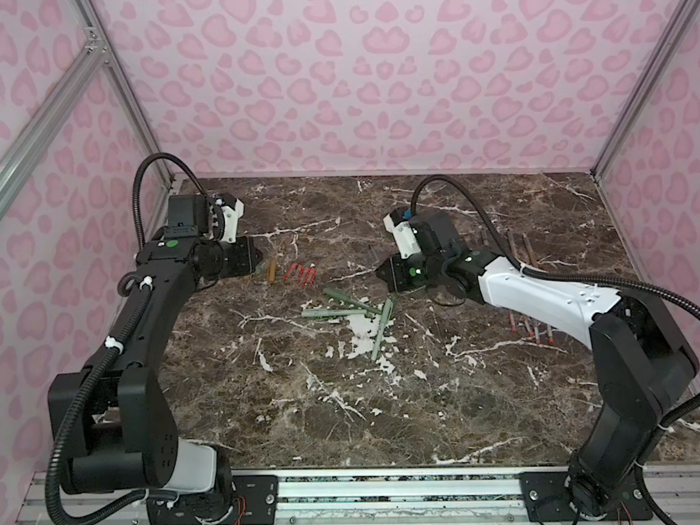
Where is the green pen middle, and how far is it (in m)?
(342, 295), 0.996 m
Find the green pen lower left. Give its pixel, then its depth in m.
(309, 312), 0.965 m
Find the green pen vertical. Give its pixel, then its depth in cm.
(387, 309), 96.9 cm
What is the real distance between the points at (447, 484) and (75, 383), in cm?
61.9
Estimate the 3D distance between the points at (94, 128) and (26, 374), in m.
0.496
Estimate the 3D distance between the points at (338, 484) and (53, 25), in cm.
96.5
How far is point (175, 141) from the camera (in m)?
1.187
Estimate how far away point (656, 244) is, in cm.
105.5
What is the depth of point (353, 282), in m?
1.024
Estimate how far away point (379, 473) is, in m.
0.783
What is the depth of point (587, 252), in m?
1.065
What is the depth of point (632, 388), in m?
0.470
